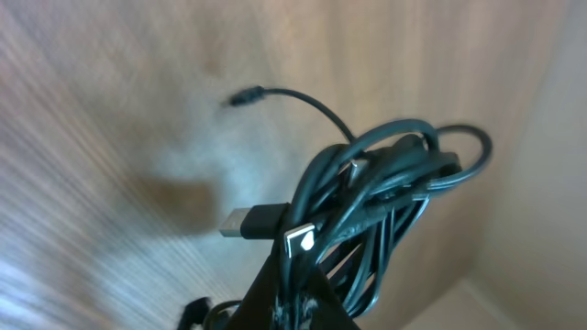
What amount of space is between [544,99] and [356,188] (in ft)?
1.677

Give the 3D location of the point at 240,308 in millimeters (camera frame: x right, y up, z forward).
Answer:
(-11, -30, 62)

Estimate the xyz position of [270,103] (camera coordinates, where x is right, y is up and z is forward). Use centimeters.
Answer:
(-1.9, 4.9, 23.3)

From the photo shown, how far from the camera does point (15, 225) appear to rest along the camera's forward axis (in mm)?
186

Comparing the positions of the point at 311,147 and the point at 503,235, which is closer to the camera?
the point at 311,147

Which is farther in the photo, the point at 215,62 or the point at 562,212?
the point at 562,212

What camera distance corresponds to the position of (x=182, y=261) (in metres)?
0.273

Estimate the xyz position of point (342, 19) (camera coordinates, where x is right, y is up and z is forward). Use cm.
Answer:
(3.7, 11.2, 22.7)

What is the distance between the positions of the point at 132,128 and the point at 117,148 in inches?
0.64

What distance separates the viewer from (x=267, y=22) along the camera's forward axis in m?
0.200

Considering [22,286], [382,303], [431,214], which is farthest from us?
[382,303]

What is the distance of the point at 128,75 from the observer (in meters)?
0.175

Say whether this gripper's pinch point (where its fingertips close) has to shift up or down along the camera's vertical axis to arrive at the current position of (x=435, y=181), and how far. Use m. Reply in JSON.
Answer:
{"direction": "up", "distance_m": 0.028}

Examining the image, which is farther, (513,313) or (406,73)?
(513,313)

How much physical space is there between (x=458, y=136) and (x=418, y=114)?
11.5 centimetres

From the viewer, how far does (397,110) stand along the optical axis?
31.6 cm

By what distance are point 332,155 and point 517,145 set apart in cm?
56.7

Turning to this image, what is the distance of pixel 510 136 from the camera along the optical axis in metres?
0.499

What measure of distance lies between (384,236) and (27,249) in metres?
0.232

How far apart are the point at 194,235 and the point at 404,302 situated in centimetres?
61.8

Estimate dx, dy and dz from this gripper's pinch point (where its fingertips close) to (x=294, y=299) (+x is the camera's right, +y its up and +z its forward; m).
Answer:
(0.001, -0.003, -0.013)

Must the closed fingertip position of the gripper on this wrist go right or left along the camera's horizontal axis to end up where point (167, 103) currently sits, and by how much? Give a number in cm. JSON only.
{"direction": "left", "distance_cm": 8.2}

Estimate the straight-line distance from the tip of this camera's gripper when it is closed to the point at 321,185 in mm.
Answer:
29

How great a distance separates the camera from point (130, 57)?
170mm

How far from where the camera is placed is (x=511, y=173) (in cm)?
55.6

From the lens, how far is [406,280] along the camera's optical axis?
0.620m

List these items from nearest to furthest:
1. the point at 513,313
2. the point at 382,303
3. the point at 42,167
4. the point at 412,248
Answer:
1. the point at 42,167
2. the point at 412,248
3. the point at 382,303
4. the point at 513,313
